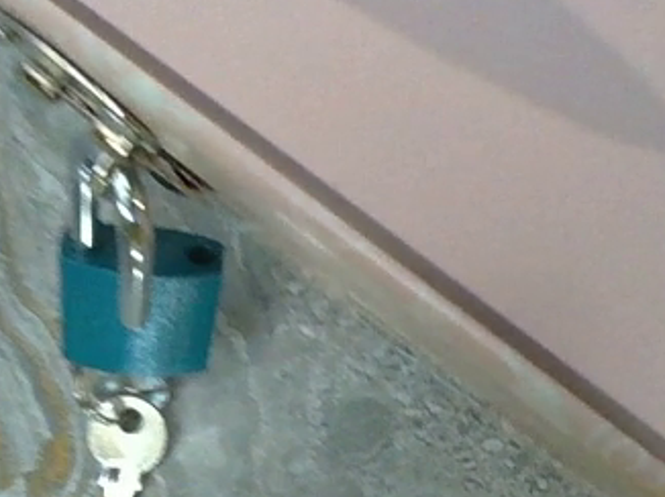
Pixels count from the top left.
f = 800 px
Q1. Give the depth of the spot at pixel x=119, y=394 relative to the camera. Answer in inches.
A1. ~6 in

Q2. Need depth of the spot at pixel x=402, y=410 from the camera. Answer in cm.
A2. ~14 cm

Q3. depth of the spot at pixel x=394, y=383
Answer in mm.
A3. ~143 mm

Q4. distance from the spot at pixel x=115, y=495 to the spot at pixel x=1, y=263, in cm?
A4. ~5 cm

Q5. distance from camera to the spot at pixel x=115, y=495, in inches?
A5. ~6 in

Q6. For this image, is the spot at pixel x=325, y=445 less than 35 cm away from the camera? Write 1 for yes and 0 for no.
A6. 1

